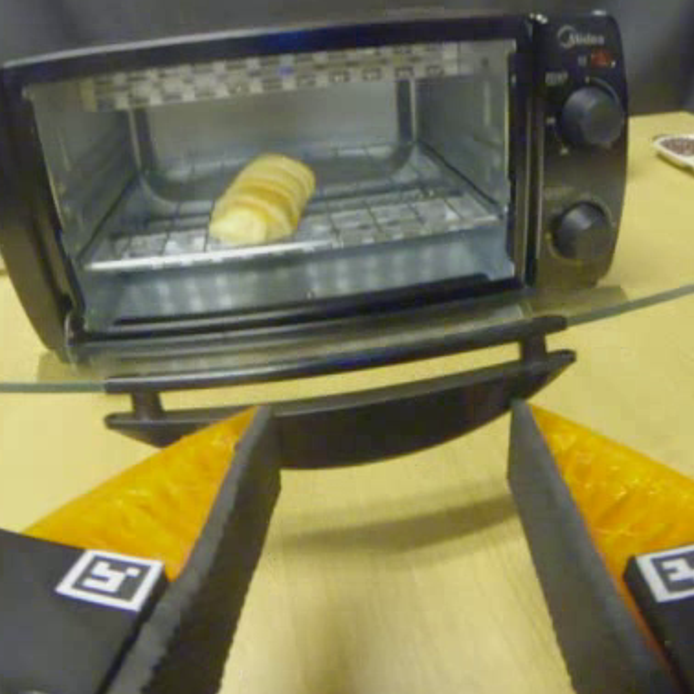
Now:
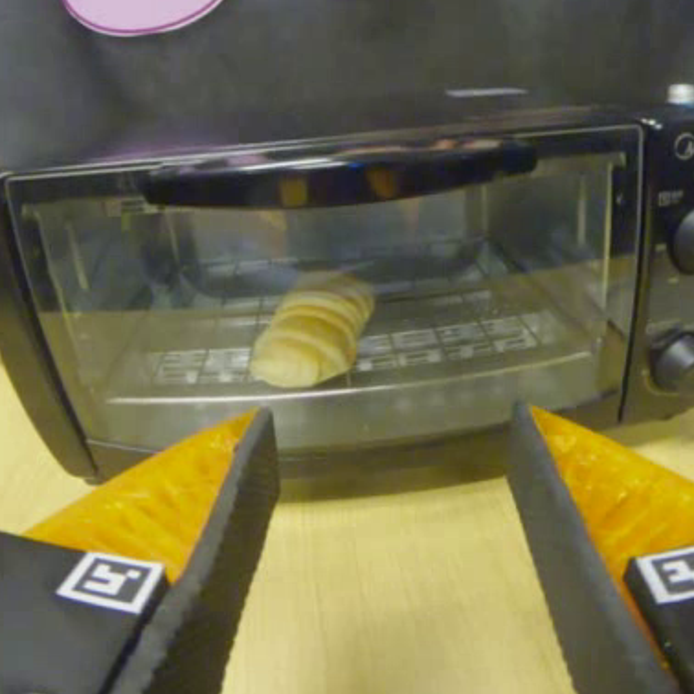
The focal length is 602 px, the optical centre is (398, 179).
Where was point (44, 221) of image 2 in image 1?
[38, 102]
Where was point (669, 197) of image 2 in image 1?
[555, 78]
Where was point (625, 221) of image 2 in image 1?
[519, 100]
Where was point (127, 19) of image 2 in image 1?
out of view
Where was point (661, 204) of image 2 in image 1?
[549, 84]
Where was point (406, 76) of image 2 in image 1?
[345, 11]
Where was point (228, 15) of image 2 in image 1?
out of view
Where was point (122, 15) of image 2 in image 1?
out of view
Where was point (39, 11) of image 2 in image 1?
out of view
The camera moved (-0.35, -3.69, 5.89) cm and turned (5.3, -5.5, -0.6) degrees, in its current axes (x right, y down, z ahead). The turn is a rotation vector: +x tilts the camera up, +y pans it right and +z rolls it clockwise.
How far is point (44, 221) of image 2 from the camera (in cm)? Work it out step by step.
Same point in image 1: (38, 102)
Lens distortion: too large to triangulate
Estimated depth ≈ 19.7 cm
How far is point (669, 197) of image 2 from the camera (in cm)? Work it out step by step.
Same point in image 1: (555, 78)
Lens distortion: too large to triangulate
Estimated depth ≈ 23.1 cm
